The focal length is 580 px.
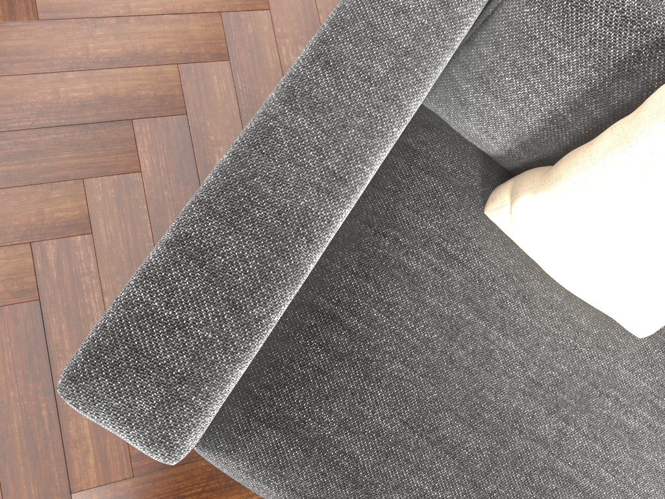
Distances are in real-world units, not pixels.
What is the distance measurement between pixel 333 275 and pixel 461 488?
484 millimetres

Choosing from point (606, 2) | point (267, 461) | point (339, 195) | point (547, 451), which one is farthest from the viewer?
point (547, 451)

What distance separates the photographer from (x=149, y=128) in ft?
4.70

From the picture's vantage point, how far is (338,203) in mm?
854

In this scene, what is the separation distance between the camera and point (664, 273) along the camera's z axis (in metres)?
1.09

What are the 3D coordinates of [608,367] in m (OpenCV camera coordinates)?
(0.60, 0.23, 1.25)

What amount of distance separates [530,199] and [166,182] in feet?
2.82

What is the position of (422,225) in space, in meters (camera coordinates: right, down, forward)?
(0.18, -0.08, 1.18)

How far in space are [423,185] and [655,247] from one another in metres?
0.45

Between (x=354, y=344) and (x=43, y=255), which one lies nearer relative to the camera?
(x=354, y=344)

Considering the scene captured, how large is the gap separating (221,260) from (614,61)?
0.73m

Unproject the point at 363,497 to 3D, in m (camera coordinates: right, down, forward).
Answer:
(0.06, 0.44, 1.08)

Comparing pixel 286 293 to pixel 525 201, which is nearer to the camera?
pixel 286 293

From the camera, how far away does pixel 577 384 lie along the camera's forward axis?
1.22m

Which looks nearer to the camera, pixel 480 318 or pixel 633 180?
pixel 633 180

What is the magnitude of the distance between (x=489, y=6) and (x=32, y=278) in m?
1.13

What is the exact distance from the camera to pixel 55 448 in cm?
129

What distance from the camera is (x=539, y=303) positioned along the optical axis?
1.23 metres

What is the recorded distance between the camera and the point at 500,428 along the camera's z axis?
116 centimetres

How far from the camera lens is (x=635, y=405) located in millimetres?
1255

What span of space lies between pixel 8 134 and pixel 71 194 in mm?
196

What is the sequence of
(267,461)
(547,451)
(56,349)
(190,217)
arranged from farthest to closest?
(56,349)
(547,451)
(267,461)
(190,217)

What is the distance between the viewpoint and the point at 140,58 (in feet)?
4.76
